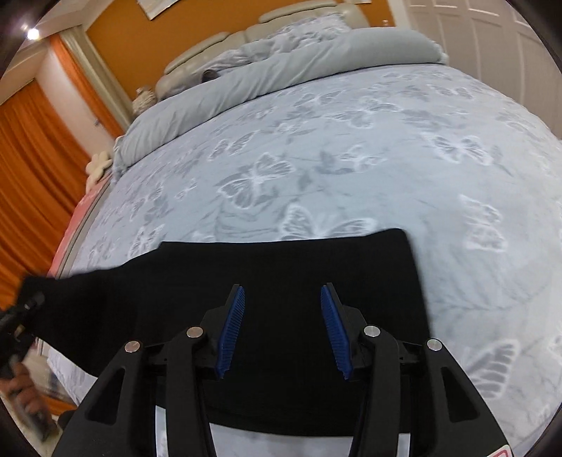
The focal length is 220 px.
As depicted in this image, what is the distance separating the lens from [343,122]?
1.223ft

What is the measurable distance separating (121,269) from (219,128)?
1.710 ft

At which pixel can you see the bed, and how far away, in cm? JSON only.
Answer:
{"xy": [351, 169], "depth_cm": 28.2}

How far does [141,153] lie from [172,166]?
57.8 cm

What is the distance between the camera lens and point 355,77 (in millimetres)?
545

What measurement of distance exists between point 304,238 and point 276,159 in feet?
0.625

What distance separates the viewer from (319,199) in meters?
0.271

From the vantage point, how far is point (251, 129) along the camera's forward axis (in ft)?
1.670

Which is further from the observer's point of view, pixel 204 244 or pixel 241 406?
pixel 204 244

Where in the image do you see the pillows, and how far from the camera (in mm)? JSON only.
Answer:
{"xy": [281, 67], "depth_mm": 638}

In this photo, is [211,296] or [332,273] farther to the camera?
[211,296]

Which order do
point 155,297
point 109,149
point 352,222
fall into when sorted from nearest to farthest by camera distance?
point 352,222, point 155,297, point 109,149

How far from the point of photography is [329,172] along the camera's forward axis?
0.973ft

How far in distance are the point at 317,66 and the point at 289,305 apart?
795mm

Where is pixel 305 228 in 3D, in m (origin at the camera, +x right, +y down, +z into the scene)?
(0.027, -0.009, 0.253)

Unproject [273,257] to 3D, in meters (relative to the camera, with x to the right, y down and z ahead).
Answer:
(-0.010, 0.024, 0.243)

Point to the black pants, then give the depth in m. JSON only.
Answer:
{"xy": [281, 274], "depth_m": 0.225}

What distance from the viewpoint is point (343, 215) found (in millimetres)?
243

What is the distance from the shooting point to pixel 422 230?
191mm

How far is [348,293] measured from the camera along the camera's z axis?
0.185m
